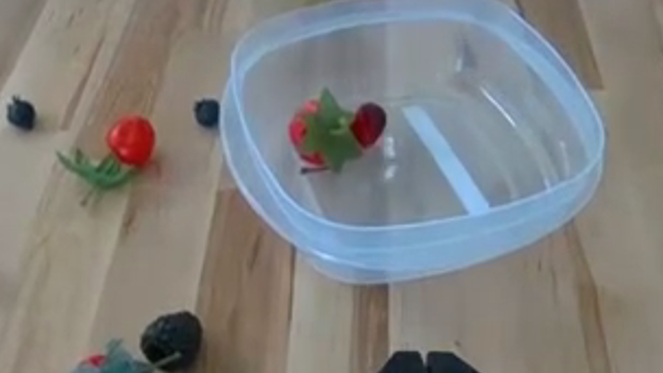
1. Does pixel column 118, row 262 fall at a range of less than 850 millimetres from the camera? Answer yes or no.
Yes
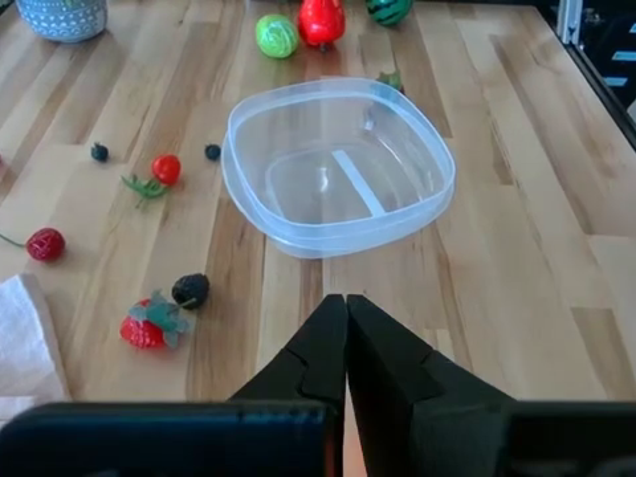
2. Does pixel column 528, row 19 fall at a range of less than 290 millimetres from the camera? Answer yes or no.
No
